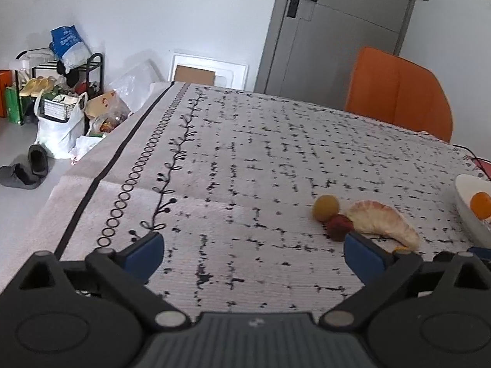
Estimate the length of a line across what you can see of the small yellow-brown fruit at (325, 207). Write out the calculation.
Actual size ≈ 2.8 cm
Endpoints: (313, 216), (337, 199)
Size in the image = √((337 − 313)² + (216 − 199)²) = 29 px
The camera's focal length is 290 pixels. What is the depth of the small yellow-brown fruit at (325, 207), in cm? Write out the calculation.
Distance = focal length × actual size ÷ size in the image = 290 × 2.8 ÷ 29 = 28.0 cm
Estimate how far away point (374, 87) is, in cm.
79.6
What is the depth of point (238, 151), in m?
0.345
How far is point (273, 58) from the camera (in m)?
1.663
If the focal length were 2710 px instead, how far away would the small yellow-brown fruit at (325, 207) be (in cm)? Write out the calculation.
Distance = focal length × actual size ÷ size in the image = 2710 × 2.8 ÷ 29 = 261.7 cm
